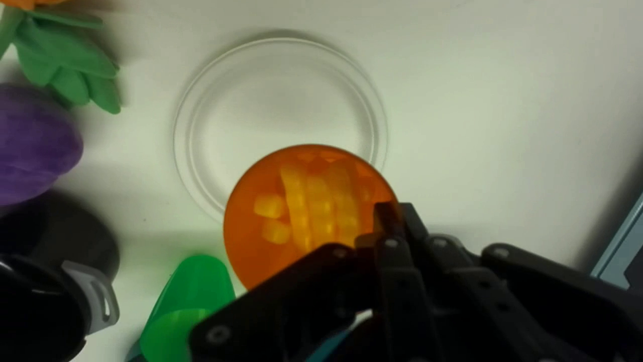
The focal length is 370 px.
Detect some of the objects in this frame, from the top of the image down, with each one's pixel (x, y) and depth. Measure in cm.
1. green plush leaf: [48, 14], 21.5 cm
2. green plush leaf: [54, 42], 22.7 cm
3. green plush leaf: [39, 73], 24.1 cm
4. green plush leaf: [70, 85], 24.8 cm
5. green plush leaf: [103, 92], 25.7 cm
6. clear plastic plate: [256, 99], 29.5 cm
7. purple plush eggplant: [40, 143], 23.7 cm
8. yellow food piece: [292, 176], 17.4 cm
9. yellow food piece: [319, 196], 17.3 cm
10. yellow food piece: [296, 201], 17.4 cm
11. yellow food piece: [272, 206], 17.6 cm
12. yellow food piece: [323, 230], 17.4 cm
13. yellow food piece: [274, 231], 17.8 cm
14. yellow food piece: [302, 236], 17.6 cm
15. black pot: [59, 264], 25.3 cm
16. green plastic cup: [200, 285], 31.3 cm

